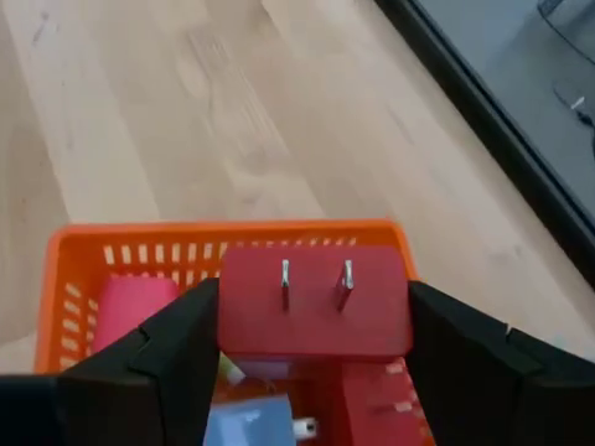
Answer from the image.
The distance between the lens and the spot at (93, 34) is 266mm.
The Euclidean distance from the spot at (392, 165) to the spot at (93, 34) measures 227mm.
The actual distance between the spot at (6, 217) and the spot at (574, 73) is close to 2637mm.
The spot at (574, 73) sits 2166mm from the camera.
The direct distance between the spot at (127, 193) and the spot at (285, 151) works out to 105mm.
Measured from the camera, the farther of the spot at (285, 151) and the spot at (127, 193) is the spot at (285, 151).
